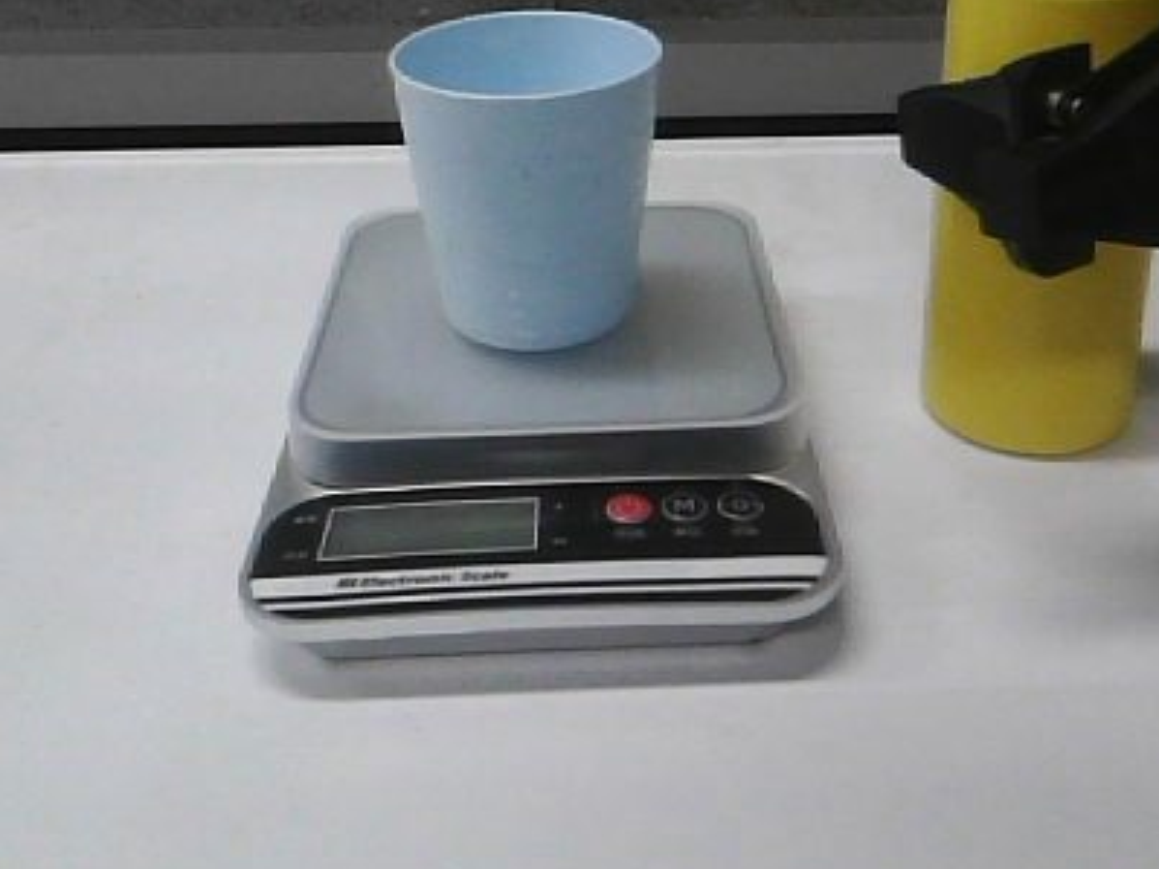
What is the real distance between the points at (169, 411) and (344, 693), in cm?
15.1
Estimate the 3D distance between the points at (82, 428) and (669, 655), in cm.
21.1
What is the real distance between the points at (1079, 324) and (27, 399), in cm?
32.9
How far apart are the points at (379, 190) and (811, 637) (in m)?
0.33
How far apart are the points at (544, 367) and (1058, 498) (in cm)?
15.0
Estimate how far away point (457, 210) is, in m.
0.39
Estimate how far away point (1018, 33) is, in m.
0.38
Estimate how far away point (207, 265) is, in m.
0.55
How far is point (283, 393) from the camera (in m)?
0.46
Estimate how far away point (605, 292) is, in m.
0.40
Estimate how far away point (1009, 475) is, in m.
0.41
